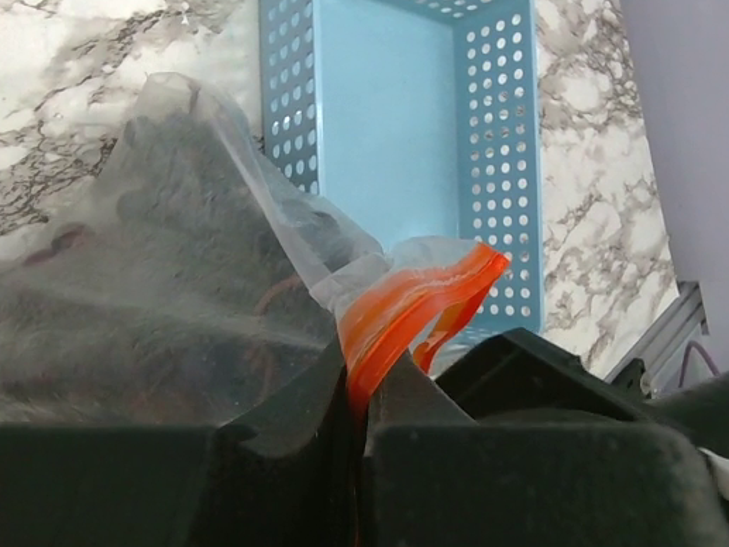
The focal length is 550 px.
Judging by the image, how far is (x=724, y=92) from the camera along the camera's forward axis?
2.209 ft

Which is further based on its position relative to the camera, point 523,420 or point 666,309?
point 666,309

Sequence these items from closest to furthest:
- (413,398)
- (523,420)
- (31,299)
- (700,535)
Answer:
1. (700,535)
2. (413,398)
3. (523,420)
4. (31,299)

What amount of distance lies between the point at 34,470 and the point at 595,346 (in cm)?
68.3

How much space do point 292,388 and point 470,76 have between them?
43.9 cm

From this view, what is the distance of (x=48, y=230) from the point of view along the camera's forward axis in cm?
30.2

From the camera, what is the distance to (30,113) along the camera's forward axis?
0.298 m

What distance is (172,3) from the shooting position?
34.2 centimetres

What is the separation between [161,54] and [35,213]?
0.120 metres

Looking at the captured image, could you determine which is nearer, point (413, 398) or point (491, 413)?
point (413, 398)

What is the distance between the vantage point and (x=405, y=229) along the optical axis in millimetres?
456

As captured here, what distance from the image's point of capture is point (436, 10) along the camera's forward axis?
0.457 metres

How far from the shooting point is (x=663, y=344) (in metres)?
0.749

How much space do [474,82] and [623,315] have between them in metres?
0.385

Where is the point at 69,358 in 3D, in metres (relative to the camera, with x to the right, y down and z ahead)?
(-0.149, 0.043, 0.288)

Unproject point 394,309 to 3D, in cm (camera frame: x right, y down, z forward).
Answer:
(0.6, 0.7, 10.8)

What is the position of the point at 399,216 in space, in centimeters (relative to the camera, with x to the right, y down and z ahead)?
(2.9, -4.7, 45.2)

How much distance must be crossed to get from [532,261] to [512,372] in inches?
9.75

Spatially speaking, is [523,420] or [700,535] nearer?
[700,535]

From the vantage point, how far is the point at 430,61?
1.555ft

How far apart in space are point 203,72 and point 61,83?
3.26 inches

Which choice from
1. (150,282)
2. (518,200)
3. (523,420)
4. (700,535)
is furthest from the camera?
(518,200)

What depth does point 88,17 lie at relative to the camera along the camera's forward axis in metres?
0.314
